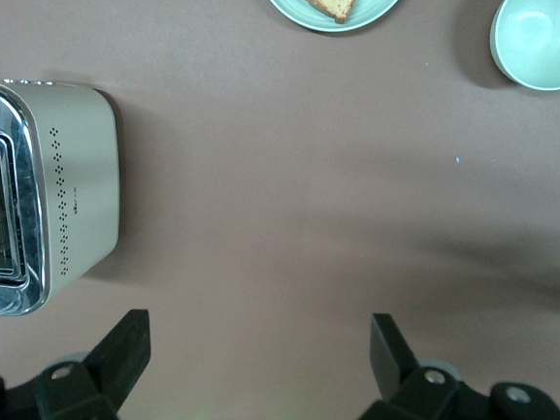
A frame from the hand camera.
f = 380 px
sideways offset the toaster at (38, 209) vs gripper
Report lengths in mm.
It comes to 237mm left.
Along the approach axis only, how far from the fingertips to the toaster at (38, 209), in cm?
21.3cm ahead.
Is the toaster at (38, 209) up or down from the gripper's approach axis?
The gripper should go up.
